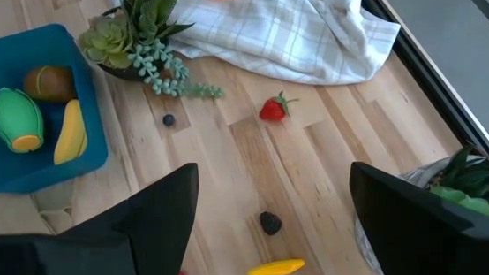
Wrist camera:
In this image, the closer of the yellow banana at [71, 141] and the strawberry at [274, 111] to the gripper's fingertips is the strawberry.
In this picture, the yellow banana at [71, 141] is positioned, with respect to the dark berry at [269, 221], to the left.
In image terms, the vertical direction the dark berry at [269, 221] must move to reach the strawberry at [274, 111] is up.
